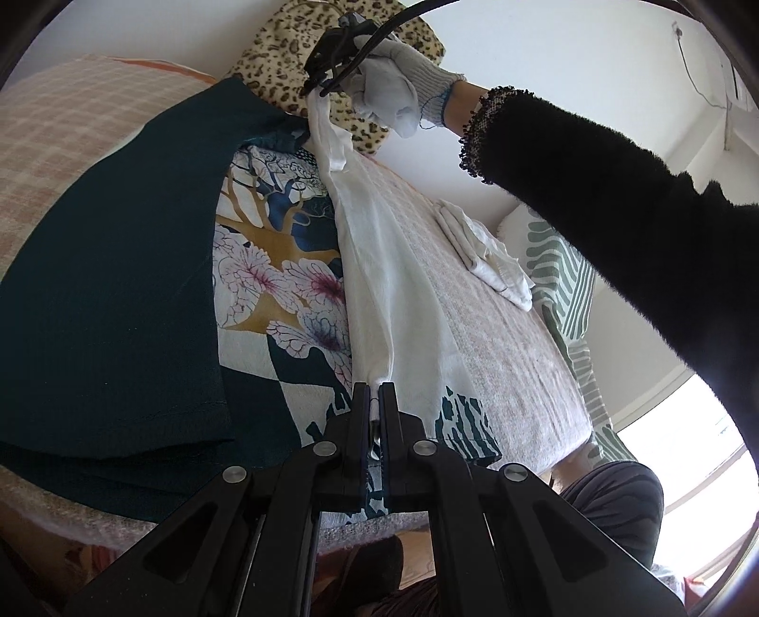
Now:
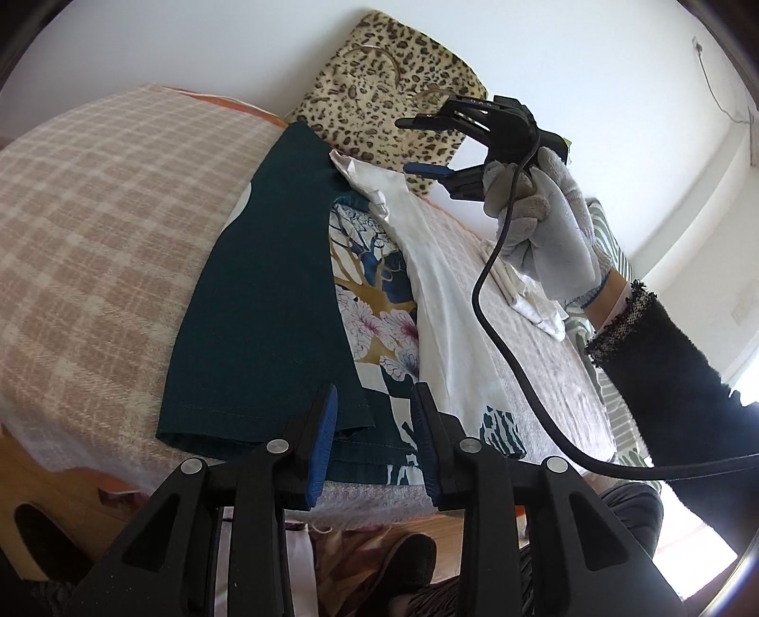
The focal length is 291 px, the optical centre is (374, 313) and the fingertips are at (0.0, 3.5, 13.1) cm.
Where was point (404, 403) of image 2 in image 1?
[310, 392]
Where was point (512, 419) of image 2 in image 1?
[479, 408]
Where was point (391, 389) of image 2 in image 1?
[282, 371]
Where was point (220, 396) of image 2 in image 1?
[10, 386]
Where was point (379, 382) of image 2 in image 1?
[261, 360]
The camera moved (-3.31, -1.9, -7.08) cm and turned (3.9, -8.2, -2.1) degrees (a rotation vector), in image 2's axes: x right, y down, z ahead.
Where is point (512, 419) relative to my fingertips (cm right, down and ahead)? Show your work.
Same point in image 1: (479, 408)
Lens distortion: too large to triangulate
Depth ≈ 22.8 cm
Right of the camera ≈ 12.4 cm
Down from the camera ≈ 9.5 cm
Offset = (right, down, depth) − fingertips = (12.4, 9.5, 22.8) − (0.0, 3.5, 13.1) = (12.4, 6.0, 9.7) cm
Between the fingers? no
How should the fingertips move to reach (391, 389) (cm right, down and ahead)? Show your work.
Same point in image 1: (282, 371)
Lens distortion: small
Without the rotation = (282, 371) rotated by (-3.9, 8.2, 2.1) degrees = (323, 387)
Parallax in x = 323 − 391 = -68 px
Pixels from centre = 323 − 374 = -51 px
Depth = (focal length × move right − pixels from centre × move ahead) / parallax = (291 × (-3.31) − (-51) × (-7.08)) / (-68) = (-963.21 − 361.08) / (-68) = -1324.29 / (-68) = 19.5 cm
Right of the camera = (x − centre x) × depth / focal length = (391 − 374) × 19.5 / 291 = 1.1 cm
Down from the camera = (y − centre y) × depth / focal length = (389 − 313) × 19.5 / 291 = 5.1 cm
Offset = (right, down, depth) − fingertips = (1.1, 5.1, 19.5) − (0.0, 3.5, 13.1) = (1.1, 1.6, 6.4) cm
Between the fingers? no
